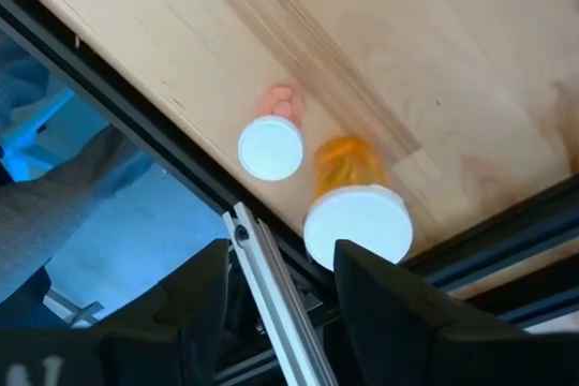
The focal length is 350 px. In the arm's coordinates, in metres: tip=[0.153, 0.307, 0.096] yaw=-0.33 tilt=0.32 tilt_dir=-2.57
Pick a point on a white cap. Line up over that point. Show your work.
White cap: pixel (271, 145)
Where the gripper would land: (310, 120)
Error right in the picture: about -0.012 m
Error up in the picture: about 0.015 m, after correcting for the viewing angle (in raw pixels, the point is below the landing spot)
Picture right, in the arm's axes = (cos(yaw), sin(yaw)) = (cos(-0.33), sin(-0.33)) = (0.946, -0.324)
Picture up, in the arm's axes = (-sin(yaw), cos(yaw)) = (0.324, 0.946)
Move = error right * picture right + error up * picture up = -0.012 * (0.946, -0.324) + 0.015 * (0.324, 0.946) = (-0.006, 0.018) m
Goal = tip + move = (0.153, 0.307) + (-0.006, 0.018) = (0.147, 0.325) m
Length of the move = sqrt((-0.006)^2 + 0.018^2) = 0.019 m
Lined up already (within 0.02 m)? 0.019 < 0.02, so yes
